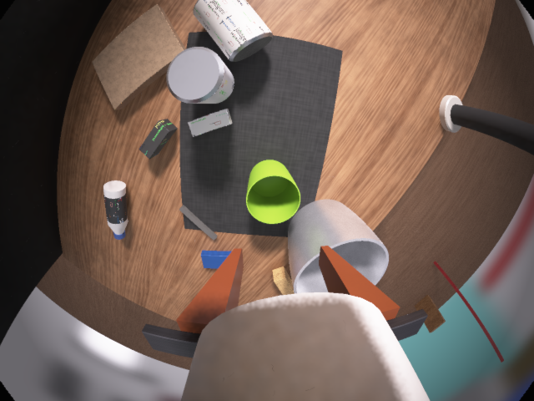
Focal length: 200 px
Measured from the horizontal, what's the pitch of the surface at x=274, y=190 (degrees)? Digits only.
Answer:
1
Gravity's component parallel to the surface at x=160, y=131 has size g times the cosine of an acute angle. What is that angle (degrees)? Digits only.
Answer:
89
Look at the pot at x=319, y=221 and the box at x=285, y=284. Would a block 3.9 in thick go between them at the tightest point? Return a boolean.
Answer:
false
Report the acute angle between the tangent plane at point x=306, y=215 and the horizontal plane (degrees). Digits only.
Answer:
83
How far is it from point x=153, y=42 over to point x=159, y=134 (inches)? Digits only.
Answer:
6.3
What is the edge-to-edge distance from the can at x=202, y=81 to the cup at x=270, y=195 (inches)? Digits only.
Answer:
4.7
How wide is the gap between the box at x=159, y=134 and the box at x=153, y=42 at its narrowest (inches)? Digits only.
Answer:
2.9
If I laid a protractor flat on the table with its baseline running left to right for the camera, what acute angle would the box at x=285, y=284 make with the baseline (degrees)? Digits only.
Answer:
67
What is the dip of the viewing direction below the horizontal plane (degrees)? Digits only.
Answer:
63
